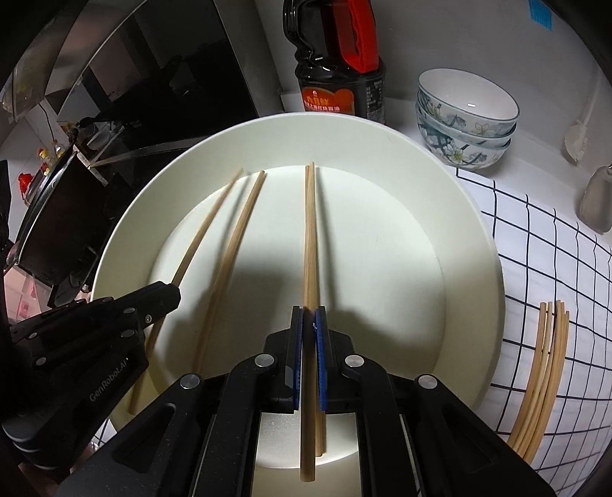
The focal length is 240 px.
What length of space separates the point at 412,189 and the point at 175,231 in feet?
0.746

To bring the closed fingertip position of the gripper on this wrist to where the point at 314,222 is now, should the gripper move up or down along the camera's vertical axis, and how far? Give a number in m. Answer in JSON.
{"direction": "up", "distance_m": 0.066}

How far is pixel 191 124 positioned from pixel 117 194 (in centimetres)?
17.1

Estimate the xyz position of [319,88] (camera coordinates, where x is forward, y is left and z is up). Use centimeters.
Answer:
(19.0, -1.2, 17.3)

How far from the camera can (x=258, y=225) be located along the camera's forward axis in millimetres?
200

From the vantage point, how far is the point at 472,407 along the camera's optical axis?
69 millimetres

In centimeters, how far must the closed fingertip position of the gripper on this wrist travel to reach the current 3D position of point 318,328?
2.8

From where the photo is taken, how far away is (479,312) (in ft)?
0.321

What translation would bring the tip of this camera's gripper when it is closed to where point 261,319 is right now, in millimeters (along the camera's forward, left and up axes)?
(33, 34, -5)

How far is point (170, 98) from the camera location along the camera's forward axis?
27.0 centimetres

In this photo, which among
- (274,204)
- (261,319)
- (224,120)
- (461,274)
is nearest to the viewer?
(461,274)

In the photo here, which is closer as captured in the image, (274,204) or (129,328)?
(129,328)

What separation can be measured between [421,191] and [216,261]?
174 mm

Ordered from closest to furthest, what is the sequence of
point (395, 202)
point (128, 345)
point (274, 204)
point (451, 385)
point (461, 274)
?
point (128, 345)
point (451, 385)
point (461, 274)
point (395, 202)
point (274, 204)

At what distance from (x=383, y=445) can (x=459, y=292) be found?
11.6 cm

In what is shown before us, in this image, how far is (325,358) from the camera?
80 mm

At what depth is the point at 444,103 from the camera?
14.8 cm

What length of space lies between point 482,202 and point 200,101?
39.5cm

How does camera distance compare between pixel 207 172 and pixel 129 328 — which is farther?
pixel 207 172

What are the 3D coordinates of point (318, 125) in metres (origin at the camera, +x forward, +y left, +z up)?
(0.180, -0.010, 0.117)

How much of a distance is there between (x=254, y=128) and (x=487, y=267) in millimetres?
213

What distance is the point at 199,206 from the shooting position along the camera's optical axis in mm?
227

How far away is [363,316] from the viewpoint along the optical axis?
150mm

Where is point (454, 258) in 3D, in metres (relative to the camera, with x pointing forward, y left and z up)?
(0.133, -0.096, 0.002)

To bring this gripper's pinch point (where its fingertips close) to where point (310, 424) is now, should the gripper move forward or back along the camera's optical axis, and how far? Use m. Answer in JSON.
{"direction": "back", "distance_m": 0.037}

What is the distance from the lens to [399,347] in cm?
13.7

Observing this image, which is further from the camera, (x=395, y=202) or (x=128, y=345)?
(x=395, y=202)
